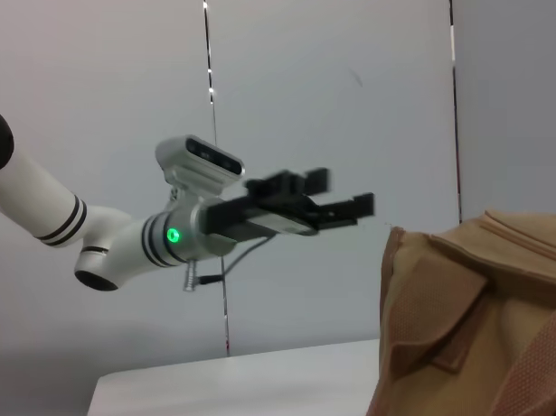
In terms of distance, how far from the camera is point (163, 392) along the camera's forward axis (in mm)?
709

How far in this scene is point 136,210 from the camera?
0.830 meters

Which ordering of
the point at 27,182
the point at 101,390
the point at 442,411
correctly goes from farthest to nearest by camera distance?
1. the point at 101,390
2. the point at 27,182
3. the point at 442,411

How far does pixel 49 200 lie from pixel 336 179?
0.458 metres

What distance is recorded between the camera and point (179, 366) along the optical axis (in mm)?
806

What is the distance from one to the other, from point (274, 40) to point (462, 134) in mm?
342

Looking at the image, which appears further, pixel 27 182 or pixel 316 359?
pixel 316 359

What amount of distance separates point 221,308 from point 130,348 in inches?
5.75

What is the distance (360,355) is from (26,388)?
1.594 ft

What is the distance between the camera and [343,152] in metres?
0.883

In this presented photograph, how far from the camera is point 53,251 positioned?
80.0 centimetres

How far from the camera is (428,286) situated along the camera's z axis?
1.169ft

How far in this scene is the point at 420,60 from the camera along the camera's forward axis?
90.3 cm

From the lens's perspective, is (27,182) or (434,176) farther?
(434,176)

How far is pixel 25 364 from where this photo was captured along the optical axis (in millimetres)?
799

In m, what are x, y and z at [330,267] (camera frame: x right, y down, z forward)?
(0.084, 0.096, 0.879)

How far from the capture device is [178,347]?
2.736 feet

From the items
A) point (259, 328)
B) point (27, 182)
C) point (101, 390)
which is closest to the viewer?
point (27, 182)

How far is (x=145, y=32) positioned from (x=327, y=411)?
59.5cm

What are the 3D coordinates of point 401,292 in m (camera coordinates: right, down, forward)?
(0.083, 0.057, 0.366)

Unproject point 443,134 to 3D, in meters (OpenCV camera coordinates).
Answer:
(0.274, -0.123, 0.911)

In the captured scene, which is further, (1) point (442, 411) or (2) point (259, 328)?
(2) point (259, 328)

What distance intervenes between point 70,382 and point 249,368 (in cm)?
26.8
